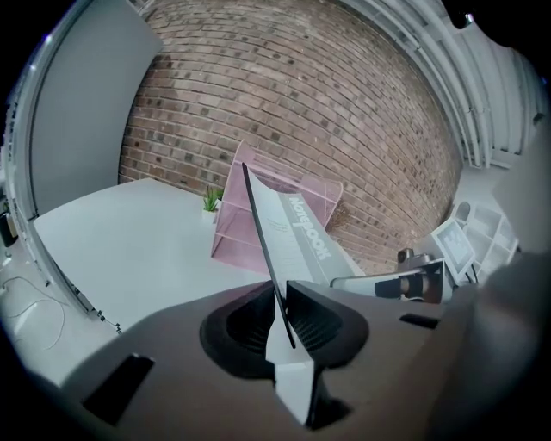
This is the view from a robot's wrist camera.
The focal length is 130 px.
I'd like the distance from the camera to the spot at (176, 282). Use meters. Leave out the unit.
0.21
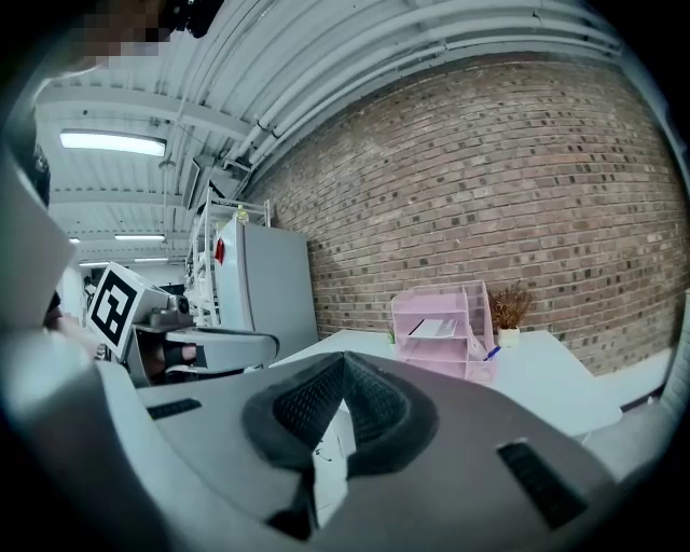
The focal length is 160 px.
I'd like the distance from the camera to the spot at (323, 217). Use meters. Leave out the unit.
1.17
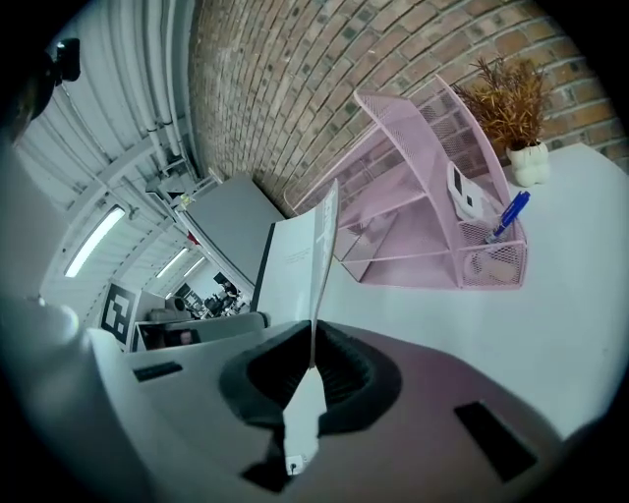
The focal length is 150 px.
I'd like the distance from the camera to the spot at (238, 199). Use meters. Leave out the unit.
0.90
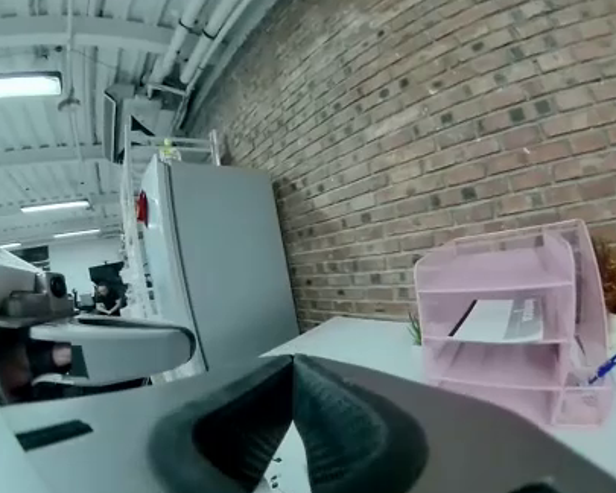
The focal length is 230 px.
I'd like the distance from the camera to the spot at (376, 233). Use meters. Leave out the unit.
0.81
